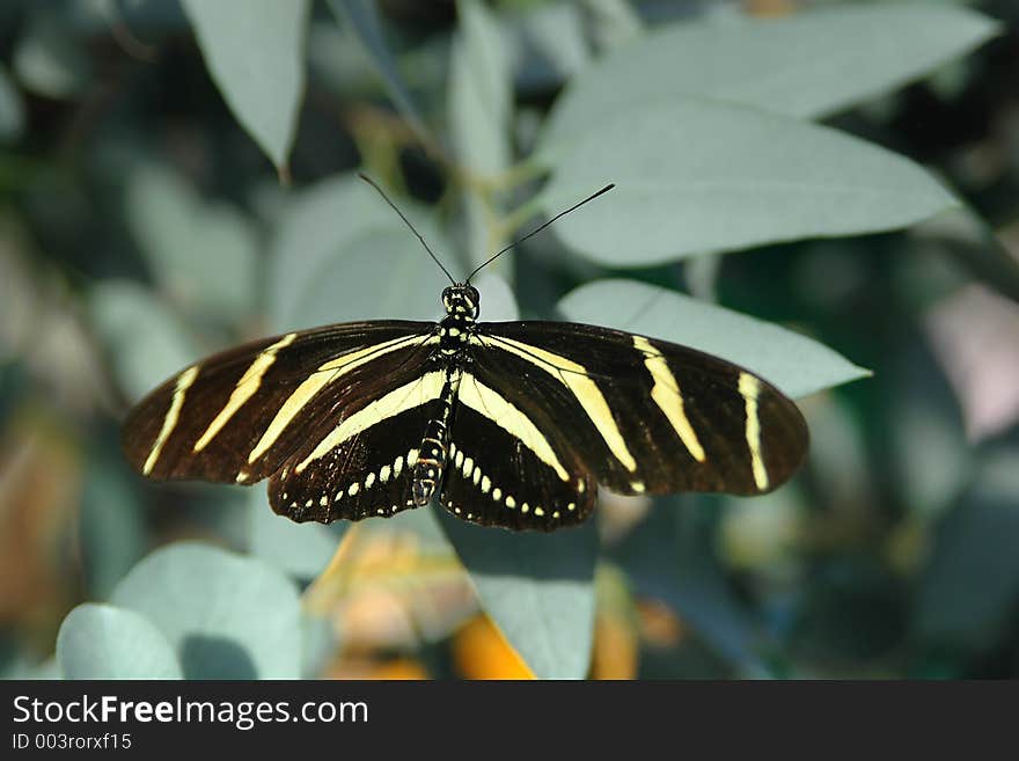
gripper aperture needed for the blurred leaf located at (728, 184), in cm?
Approximately 1.8 cm.
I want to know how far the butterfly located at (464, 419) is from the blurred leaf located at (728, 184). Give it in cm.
Approximately 4.7 cm.
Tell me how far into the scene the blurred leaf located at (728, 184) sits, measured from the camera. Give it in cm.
Approximately 22.1 cm.
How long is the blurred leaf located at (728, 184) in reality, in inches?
Approximately 2.0 in.
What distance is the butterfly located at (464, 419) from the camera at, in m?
Approximately 0.233 m.
